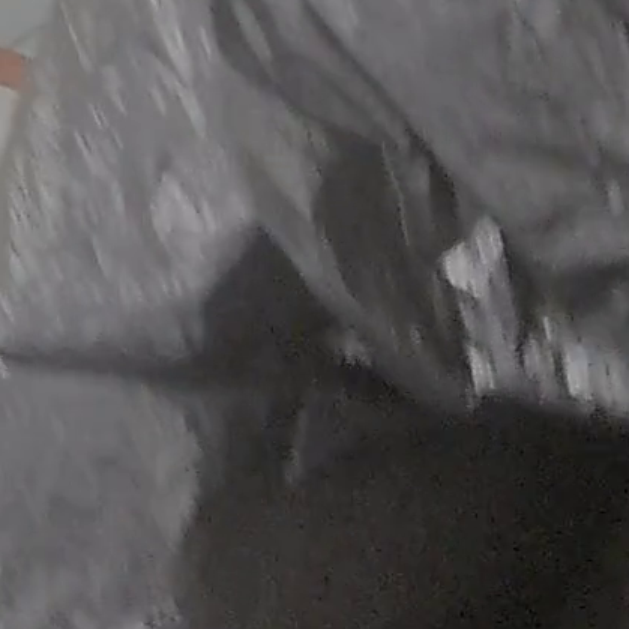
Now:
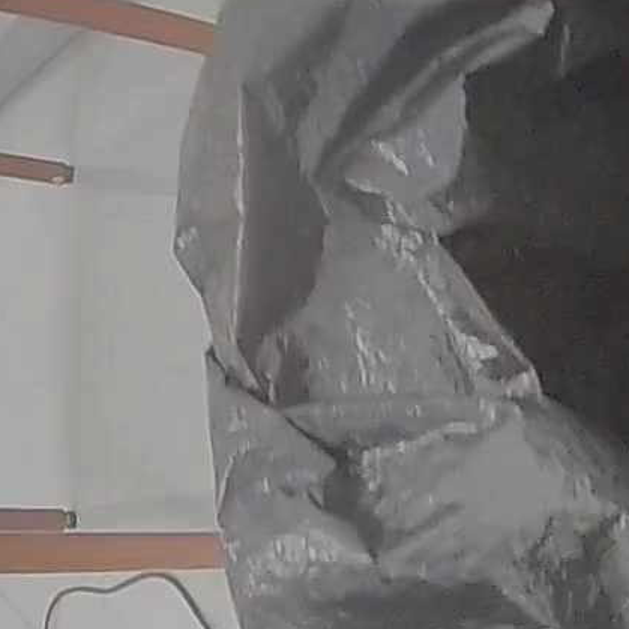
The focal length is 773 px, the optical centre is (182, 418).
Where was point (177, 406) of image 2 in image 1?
hidden
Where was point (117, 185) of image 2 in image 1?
hidden
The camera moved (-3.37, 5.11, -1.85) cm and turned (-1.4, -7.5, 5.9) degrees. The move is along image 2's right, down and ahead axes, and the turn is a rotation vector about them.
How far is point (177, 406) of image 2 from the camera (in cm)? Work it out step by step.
In image 1: hidden, so can't triangulate
Depth by eye ≈ 67.0 cm
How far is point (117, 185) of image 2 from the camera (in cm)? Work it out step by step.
In image 1: hidden, so can't triangulate
Depth by eye ≈ 78.6 cm
